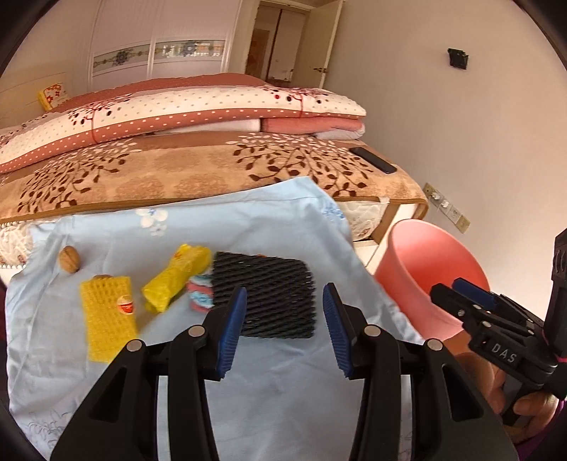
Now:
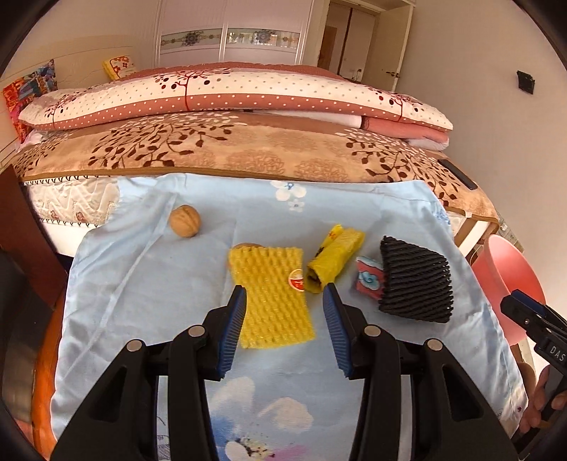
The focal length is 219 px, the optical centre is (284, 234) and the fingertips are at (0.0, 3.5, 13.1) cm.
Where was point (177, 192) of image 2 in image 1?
[67, 234]
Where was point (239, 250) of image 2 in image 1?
[87, 283]
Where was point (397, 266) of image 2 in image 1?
[223, 284]
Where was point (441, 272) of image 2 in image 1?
[293, 282]
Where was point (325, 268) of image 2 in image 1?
[153, 292]
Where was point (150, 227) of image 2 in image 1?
[49, 268]
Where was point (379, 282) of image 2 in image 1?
[211, 300]
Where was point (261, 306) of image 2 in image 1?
[99, 328]
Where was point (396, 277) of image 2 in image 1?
[220, 296]
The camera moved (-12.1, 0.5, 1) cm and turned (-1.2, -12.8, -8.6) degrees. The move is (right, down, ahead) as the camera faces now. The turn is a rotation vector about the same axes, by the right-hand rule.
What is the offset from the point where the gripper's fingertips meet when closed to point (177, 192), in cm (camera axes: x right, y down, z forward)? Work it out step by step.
In image 1: (67, 234)
Lens distortion: too large to triangulate
Estimated depth ≈ 24.9 cm
Right of the camera ≈ -13.5 cm
Down from the camera ≈ -5.2 cm
From the fingertips = (right, down, depth) − fingertips = (-13.5, -5.2, 24.9) − (0.0, 3.5, 13.1) = (-13.5, -8.7, 11.8) cm
If I closed now, would that point be between the fingertips? no
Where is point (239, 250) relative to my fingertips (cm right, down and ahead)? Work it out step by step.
In image 1: (87, 283)
Lens distortion: too large to triangulate
Estimated depth ≈ 16.4 cm
Right of the camera = (x − centre x) × depth ÷ focal length = (239 − 284) × 16.4 ÷ 219 = -3.4 cm
Down from the camera = (y − centre y) × depth ÷ focal length = (250 − 234) × 16.4 ÷ 219 = 1.2 cm
From the fingertips = (right, down, depth) − fingertips = (-3.4, 1.2, 16.4) − (0.0, 3.5, 13.1) = (-3.4, -2.3, 3.3) cm
If I closed now, would that point be between the fingertips? no
